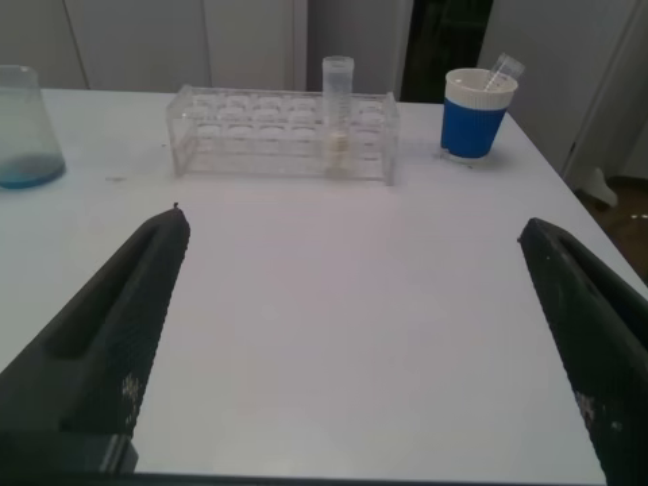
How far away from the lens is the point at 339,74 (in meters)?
0.44

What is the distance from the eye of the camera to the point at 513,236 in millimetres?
412

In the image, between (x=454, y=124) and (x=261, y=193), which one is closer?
(x=261, y=193)

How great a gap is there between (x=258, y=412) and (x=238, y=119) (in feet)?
1.00

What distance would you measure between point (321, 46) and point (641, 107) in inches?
49.45

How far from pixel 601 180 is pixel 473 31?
1.23 meters

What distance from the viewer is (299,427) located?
0.26 metres

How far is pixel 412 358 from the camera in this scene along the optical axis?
303 mm

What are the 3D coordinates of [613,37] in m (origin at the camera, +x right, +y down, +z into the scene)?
(0.889, -0.632, 1.349)

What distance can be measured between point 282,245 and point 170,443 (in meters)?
0.19

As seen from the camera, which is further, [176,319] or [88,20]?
[88,20]

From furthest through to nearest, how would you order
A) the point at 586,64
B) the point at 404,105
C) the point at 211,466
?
1. the point at 586,64
2. the point at 404,105
3. the point at 211,466

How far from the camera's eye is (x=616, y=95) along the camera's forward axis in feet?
4.91

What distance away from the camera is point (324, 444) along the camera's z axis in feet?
0.83

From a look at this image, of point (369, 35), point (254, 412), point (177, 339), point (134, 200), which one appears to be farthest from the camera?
point (369, 35)

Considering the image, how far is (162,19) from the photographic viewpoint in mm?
1272

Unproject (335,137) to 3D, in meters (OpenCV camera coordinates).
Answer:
(0.012, -0.110, 0.457)

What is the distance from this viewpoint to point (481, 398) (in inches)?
11.07

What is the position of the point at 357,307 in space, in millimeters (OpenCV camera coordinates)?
(25, 50, 339)

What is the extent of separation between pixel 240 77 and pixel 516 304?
112.1cm

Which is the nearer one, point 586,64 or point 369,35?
point 369,35

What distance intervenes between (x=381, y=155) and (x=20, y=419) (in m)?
0.45

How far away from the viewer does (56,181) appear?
463 mm
